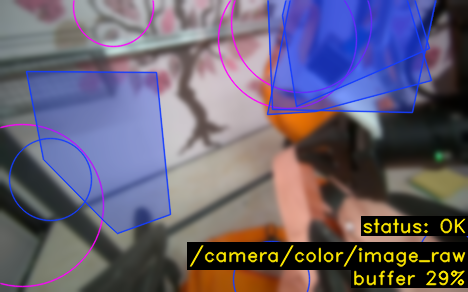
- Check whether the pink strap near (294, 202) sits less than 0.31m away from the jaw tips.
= Yep.
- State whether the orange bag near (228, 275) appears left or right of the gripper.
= left
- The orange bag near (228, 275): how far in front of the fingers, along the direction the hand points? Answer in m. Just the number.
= 0.103
